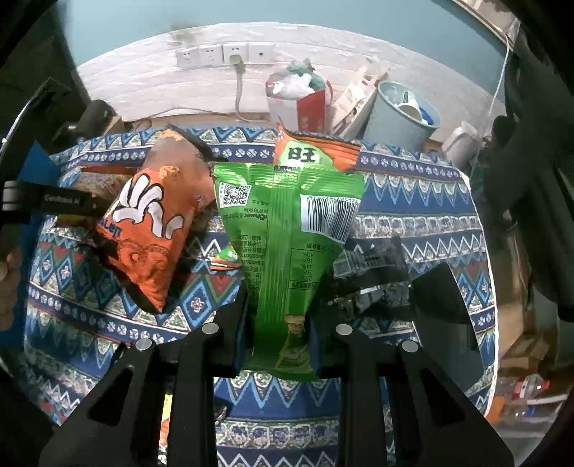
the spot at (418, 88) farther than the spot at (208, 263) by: 36.8 centimetres
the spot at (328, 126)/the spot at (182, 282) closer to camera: the spot at (182, 282)
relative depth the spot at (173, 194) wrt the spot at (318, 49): -36.4 centimetres
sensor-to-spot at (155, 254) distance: 16.0 centimetres
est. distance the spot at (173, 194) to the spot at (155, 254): 5.0 centimetres
